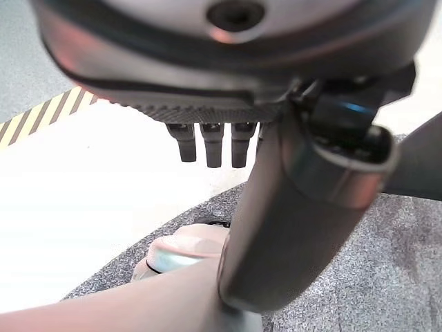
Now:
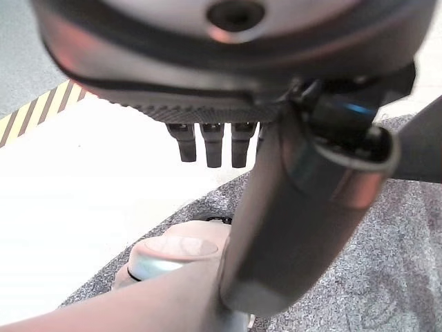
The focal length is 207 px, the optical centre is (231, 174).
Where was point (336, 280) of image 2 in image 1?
[330, 289]
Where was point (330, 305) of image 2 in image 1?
[324, 314]
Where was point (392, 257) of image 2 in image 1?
[385, 269]
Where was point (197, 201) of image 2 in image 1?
[199, 206]
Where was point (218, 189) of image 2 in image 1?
[220, 196]
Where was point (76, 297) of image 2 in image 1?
[74, 295]
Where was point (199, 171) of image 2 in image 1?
[200, 175]
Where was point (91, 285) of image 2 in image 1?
[90, 283]
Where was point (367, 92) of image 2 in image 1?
on the gripper
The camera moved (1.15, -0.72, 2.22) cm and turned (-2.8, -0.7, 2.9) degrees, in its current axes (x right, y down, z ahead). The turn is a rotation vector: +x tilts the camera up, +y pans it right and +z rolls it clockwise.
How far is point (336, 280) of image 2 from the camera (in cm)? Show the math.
Match in image 1: (330, 289)
Lens distortion: small
Without the rotation = (330, 289) rotated by (2.8, 0.7, -2.9) degrees = (336, 272)
Shift in y = 272 - 280 = -8 px, too small to triangulate
Depth ≈ 46.7 cm
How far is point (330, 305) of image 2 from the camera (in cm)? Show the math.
Match in image 1: (324, 314)
Lens distortion: small
Without the rotation = (324, 314) rotated by (2.8, 0.7, -2.9) degrees = (331, 296)
Shift in y = 296 - 305 = -9 px, too small to triangulate
Depth ≈ 45.7 cm
